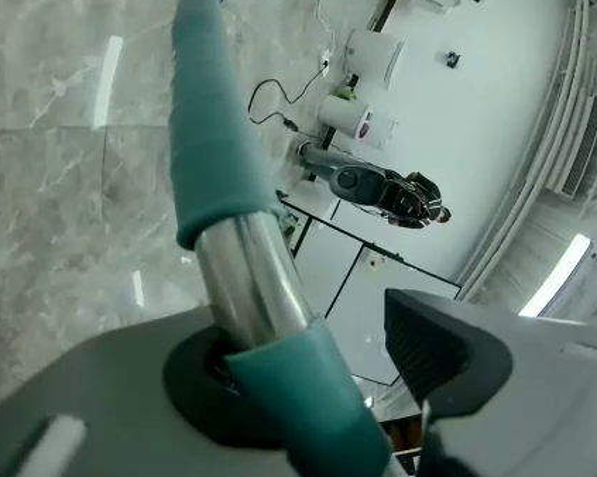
Give me the depth of the spot at pixel 473,88.
1: 1.60 m
2: 1.12 m
=> 1: 1.60 m
Depth to the spot at pixel 271,139, please.
1: 2.31 m
2: 1.25 m
=> 2: 1.25 m
What's the depth to the spot at pixel 350,81?
1: 1.09 m
2: 1.95 m
=> 2: 1.95 m
How far into the scene is the spot at pixel 490,185, counting from the camera?
1: 1.16 m
2: 0.67 m
3: 2.00 m
4: 0.39 m
=> 3: 2.00 m
From the spot at pixel 433,144, how far is the spot at pixel 271,139?
1: 2.03 m
2: 4.08 m
3: 8.17 m
4: 1.01 m
=> 1: 2.03 m
Tell me the distance between the spot at pixel 531,253 and the spot at pixel 350,81.
1: 1.94 m
2: 3.03 m
=> 2: 3.03 m
